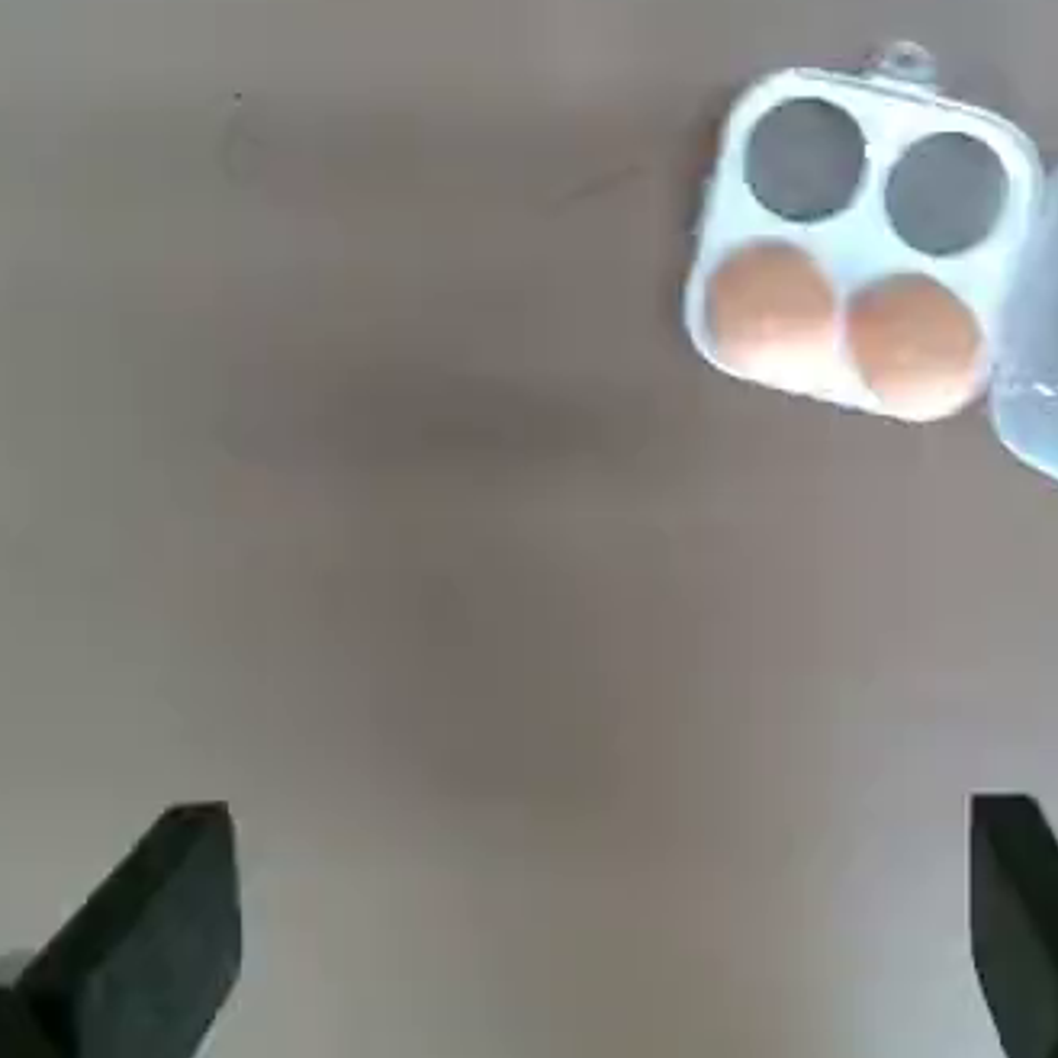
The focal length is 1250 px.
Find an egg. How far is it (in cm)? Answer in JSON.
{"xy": [918, 348], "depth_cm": 39.4}
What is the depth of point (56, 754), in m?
0.520
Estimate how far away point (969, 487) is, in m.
0.446
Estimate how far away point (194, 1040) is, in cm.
12.7
